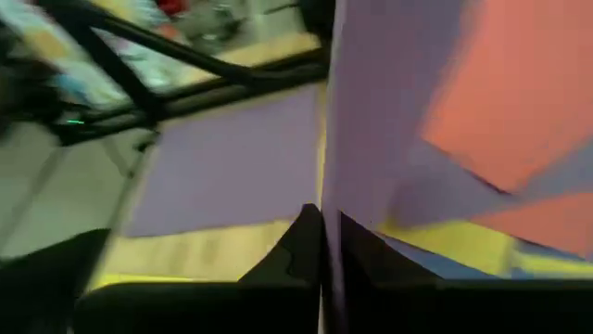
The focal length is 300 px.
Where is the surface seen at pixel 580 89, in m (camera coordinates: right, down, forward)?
(0.321, -0.088, 0.334)

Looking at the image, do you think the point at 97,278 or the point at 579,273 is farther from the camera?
the point at 97,278

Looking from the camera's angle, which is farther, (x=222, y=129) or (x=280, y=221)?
(x=222, y=129)

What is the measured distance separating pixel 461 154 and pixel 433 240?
4.31 inches

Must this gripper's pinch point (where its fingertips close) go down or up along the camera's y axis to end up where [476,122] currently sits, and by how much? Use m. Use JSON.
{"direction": "up", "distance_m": 0.073}

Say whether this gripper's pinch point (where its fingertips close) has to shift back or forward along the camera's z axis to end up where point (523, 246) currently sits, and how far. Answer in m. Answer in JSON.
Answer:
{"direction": "forward", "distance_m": 0.158}

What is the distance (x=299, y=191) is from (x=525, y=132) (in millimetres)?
264

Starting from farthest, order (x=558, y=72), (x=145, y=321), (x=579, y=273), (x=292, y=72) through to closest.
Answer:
(x=292, y=72) > (x=558, y=72) > (x=579, y=273) > (x=145, y=321)

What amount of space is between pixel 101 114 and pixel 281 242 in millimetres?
752

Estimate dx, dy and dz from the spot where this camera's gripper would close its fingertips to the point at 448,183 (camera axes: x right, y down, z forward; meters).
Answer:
(0.157, -0.002, 0.214)

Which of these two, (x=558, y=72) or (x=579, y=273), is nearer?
(x=579, y=273)

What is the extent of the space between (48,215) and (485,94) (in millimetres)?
2326

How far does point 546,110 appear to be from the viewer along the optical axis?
1.096 feet

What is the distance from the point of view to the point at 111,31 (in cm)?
45.4

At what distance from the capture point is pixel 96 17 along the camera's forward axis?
1.467 ft

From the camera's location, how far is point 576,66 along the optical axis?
352mm

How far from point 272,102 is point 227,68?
9.3 centimetres

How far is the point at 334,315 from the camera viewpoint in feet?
0.278

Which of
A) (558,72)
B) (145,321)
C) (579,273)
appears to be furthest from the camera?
(558,72)

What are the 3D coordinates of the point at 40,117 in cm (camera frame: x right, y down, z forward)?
(-56.1, -11.2, 65.9)

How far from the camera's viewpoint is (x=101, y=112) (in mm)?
673

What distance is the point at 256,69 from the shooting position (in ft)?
1.851

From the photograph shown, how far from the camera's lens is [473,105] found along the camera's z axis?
1.217ft

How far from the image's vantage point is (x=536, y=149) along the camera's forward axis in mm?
312

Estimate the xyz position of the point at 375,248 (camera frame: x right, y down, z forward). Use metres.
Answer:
(0.019, 0.019, 0.071)

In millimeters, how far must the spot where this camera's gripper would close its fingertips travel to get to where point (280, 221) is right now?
269

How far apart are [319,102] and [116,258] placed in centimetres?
38.0
